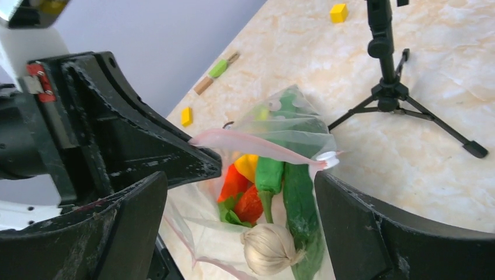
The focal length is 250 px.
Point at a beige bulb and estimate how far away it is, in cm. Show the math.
Position in the image: (270, 254)
Opposite edges: (245, 260), (291, 236)
Size in pixels = sqrt((291 - 245)**2 + (260 - 236)**2) = 52 px
Actual size ~ 4.4 cm
Depth = focal length * actual size / size in pixels = 250 * 4.4 / 52 = 21.2 cm
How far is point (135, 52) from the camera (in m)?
0.63
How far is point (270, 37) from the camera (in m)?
0.62
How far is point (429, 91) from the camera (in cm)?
35.4
